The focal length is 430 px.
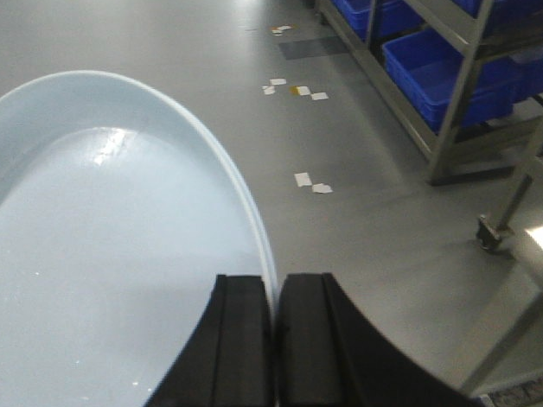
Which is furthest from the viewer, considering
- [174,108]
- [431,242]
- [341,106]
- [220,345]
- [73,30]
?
[73,30]

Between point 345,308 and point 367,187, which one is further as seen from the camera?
point 367,187

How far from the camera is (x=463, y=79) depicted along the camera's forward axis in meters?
1.228

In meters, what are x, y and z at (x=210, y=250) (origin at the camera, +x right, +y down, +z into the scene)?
(-0.022, 0.017, 0.152)

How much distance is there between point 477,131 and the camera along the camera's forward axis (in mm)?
1513

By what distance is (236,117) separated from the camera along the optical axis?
6.112 feet

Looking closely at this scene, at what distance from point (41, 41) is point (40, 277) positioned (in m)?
2.605

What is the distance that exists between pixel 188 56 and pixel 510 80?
152.3 cm

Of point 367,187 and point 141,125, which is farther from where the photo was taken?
point 367,187

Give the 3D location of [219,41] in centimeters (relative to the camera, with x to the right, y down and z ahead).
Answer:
(-28.8, -89.3, 233.7)

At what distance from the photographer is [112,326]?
168mm

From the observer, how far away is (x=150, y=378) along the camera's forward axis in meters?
0.161

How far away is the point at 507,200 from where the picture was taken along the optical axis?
119.0cm

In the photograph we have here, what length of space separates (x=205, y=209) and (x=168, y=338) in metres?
0.049

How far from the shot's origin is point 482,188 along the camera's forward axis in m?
1.517

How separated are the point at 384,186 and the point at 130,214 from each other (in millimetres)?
1449

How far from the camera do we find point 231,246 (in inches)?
5.81

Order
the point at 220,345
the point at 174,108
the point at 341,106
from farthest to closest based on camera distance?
the point at 341,106 > the point at 174,108 > the point at 220,345

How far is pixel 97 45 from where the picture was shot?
231.1 cm

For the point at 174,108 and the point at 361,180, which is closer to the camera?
the point at 174,108

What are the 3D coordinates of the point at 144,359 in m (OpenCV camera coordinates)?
(-0.047, 0.058, 0.162)

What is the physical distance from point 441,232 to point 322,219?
1.256 feet

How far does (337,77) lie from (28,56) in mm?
1591
